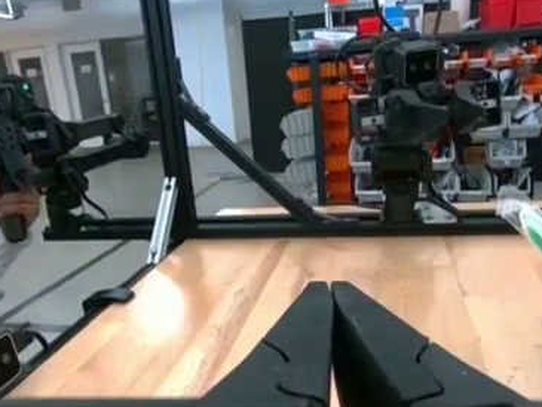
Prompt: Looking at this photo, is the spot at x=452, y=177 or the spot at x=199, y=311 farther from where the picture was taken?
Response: The spot at x=452, y=177

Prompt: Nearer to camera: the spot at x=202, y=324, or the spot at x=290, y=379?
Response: The spot at x=290, y=379

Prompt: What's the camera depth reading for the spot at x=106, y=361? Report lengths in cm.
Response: 46.8 centimetres

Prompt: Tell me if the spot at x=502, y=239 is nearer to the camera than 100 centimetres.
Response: Yes

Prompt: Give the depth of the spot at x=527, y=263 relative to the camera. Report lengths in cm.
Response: 59.7 centimetres

